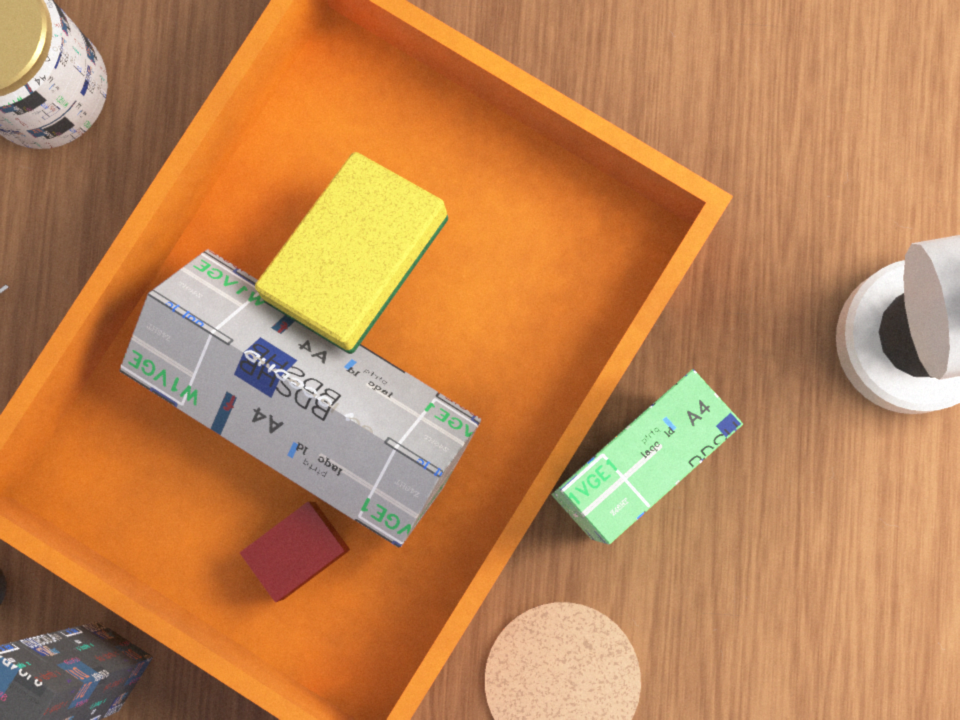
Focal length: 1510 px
The photo places the sponge near column 352, row 252 at a depth of 0.90 m.
The camera depth at the block near column 294, row 551 is 0.92 m.
In camera coordinates, the box near column 298, row 397 has a depth of 0.87 m.
